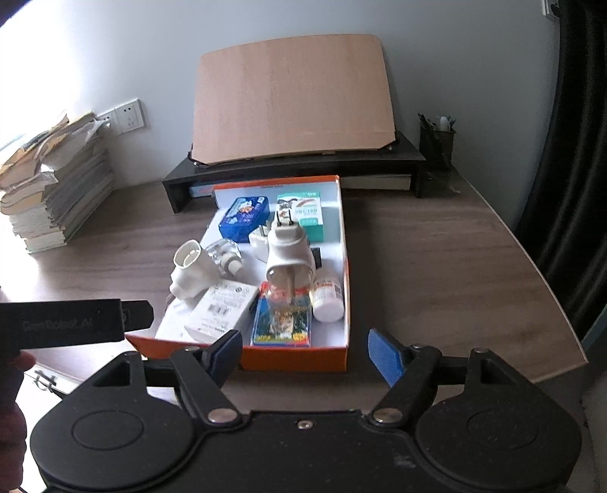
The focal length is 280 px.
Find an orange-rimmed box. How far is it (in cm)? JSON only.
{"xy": [327, 353], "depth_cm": 22.8}
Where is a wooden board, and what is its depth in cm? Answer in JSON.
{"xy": [283, 96], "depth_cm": 46.6}
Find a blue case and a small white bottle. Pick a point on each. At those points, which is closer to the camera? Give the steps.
Blue case: pixel (247, 212), depth ~ 42.2 cm
Small white bottle: pixel (325, 293), depth ~ 28.8 cm
Depths: 28.8 < 42.2
Closer: small white bottle
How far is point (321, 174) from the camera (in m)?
0.48
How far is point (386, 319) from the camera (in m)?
0.30
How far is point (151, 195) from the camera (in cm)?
62.4
